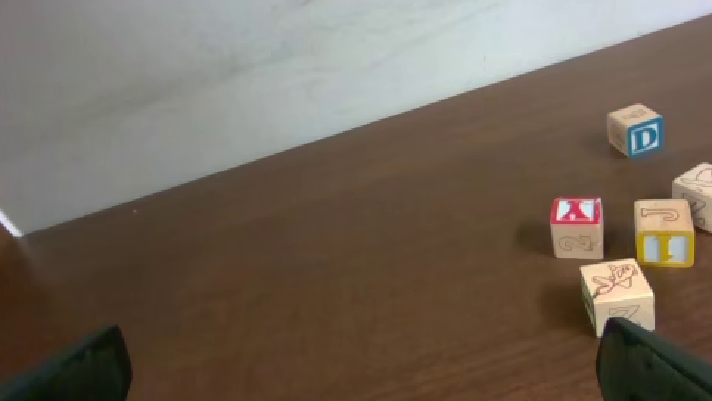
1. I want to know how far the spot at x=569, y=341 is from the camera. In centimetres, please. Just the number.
27.8
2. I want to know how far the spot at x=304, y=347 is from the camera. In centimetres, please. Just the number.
34.4
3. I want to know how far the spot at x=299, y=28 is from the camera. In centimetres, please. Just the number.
56.5
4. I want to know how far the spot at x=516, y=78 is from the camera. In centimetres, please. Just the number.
59.7
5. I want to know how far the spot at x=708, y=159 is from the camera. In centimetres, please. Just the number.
36.0
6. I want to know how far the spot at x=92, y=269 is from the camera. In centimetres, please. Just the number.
54.8
